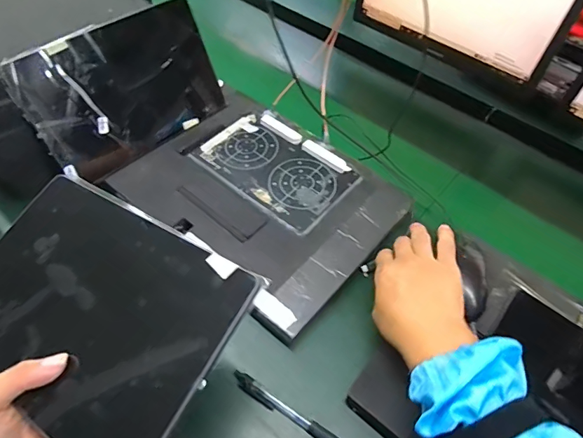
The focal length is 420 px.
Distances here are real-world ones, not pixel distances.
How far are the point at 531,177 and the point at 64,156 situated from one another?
2.487 feet

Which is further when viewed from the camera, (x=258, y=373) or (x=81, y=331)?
(x=258, y=373)

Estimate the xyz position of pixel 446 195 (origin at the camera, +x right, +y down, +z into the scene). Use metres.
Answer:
(0.236, -0.037, 0.645)

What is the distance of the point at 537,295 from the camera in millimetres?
500

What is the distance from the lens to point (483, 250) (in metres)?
0.535

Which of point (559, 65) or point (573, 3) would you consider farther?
point (559, 65)

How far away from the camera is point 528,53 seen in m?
0.658

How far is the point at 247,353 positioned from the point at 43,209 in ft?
0.816

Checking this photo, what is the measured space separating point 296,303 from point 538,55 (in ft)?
1.793

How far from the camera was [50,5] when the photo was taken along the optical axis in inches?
25.00

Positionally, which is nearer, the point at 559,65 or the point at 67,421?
the point at 67,421

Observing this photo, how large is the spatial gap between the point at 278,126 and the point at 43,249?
0.367 m

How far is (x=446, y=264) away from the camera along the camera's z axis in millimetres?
432

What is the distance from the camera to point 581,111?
654 millimetres

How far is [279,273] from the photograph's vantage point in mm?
498

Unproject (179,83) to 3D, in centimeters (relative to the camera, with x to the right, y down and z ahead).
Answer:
(-16.0, -19.5, 60.3)

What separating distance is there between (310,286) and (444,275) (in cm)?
14.9

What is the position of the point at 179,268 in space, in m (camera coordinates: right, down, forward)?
(-0.091, 0.039, 0.346)

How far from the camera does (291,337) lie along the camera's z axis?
1.490ft

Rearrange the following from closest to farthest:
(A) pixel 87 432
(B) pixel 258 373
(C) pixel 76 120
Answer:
(A) pixel 87 432 < (B) pixel 258 373 < (C) pixel 76 120

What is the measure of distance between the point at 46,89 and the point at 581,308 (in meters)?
0.663

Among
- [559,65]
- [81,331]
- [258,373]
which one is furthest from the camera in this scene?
[559,65]

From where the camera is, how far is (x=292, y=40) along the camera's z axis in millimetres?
1203
